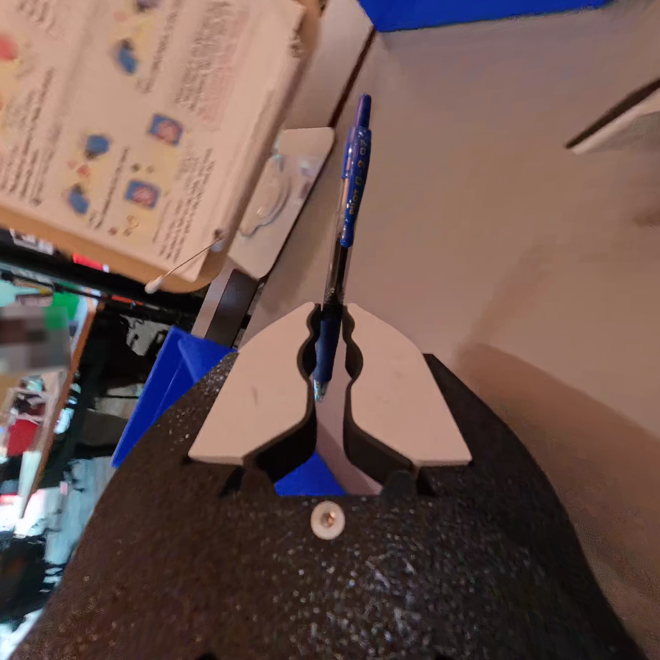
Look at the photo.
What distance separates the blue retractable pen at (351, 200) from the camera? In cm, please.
11.4 centimetres.
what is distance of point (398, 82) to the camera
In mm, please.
313 millimetres.
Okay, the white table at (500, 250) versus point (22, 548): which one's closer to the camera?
The white table at (500, 250).
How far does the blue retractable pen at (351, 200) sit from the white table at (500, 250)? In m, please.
0.146 metres.
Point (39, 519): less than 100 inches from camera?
No.
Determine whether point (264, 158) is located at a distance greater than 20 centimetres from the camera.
Yes.
